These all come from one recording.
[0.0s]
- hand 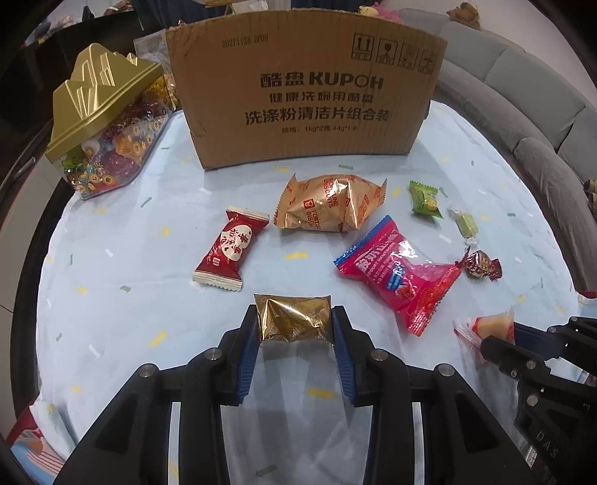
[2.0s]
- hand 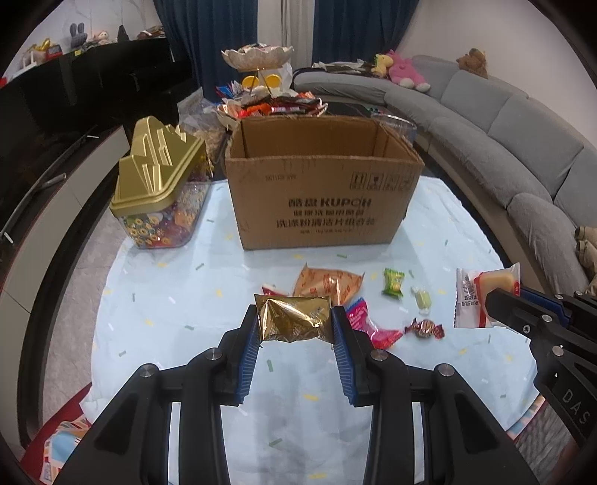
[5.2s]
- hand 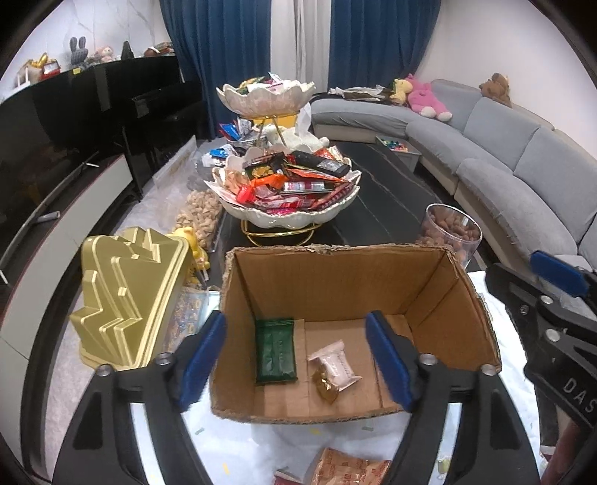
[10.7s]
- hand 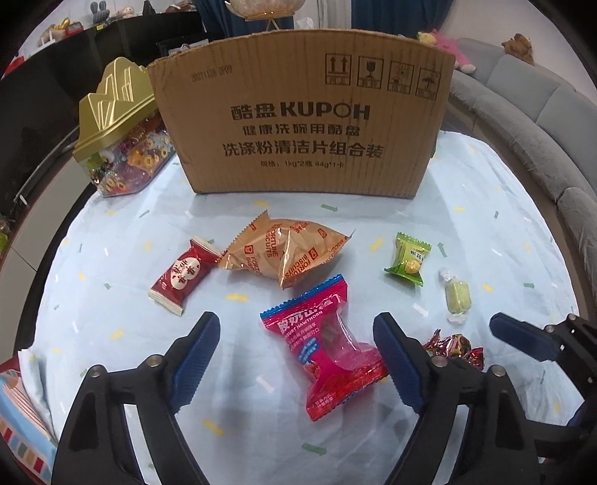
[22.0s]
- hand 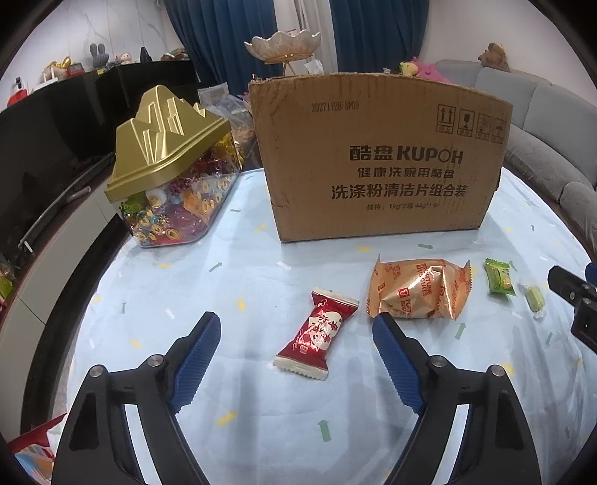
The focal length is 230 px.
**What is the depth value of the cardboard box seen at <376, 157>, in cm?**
15.6 centimetres.

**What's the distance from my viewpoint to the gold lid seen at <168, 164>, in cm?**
18.4 centimetres.

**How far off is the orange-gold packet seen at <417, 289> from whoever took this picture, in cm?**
13.1 centimetres.

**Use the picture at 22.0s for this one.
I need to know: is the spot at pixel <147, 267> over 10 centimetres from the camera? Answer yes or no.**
Yes.

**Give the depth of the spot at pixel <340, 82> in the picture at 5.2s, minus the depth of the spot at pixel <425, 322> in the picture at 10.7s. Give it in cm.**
172.3 centimetres.

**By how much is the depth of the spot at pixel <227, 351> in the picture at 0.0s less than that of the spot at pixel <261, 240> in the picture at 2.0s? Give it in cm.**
23.5 centimetres.

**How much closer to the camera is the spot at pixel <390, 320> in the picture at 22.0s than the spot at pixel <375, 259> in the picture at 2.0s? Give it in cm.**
22.7 centimetres.

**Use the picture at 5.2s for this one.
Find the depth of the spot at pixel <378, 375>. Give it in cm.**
25.2 centimetres.

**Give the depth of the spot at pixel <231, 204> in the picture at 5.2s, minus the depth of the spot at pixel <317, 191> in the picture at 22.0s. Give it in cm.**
15.7 centimetres.

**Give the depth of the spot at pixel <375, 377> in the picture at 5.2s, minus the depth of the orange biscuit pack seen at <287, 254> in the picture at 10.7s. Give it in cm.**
11.8 centimetres.

